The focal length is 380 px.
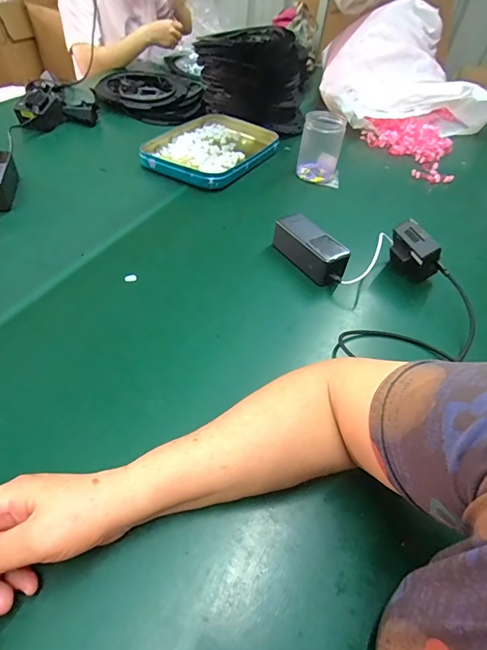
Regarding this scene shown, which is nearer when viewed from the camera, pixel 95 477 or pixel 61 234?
pixel 95 477

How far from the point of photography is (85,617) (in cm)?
29.7

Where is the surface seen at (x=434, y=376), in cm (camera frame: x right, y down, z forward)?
(13.9, 3.7, 27.5)

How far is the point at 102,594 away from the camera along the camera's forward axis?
0.307m

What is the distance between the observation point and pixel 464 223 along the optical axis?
0.831 meters

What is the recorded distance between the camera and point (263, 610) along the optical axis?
31.4 cm

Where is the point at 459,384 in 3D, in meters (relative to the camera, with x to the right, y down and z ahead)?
(0.142, 0.039, 0.249)

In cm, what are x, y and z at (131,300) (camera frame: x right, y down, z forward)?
(-16.1, -3.6, 54.4)

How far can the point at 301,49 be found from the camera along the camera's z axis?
1.471m

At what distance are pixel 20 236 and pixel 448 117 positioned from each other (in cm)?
148.1

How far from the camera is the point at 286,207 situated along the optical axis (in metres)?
0.770

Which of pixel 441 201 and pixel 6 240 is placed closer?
pixel 6 240

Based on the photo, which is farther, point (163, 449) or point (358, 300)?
point (358, 300)

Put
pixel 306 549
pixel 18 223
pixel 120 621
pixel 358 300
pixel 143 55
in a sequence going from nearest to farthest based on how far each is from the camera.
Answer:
pixel 120 621, pixel 306 549, pixel 358 300, pixel 18 223, pixel 143 55

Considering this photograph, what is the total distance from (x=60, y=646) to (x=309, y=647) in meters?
0.190

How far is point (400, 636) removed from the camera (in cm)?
24.8

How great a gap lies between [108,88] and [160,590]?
3.926 ft

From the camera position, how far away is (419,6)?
1.337 m

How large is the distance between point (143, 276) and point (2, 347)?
21.3 centimetres

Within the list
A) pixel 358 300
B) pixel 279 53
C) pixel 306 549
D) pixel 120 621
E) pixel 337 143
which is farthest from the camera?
pixel 279 53

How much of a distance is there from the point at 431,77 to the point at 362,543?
165.3cm

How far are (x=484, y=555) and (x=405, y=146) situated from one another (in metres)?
1.133

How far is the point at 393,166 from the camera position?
39.12 inches
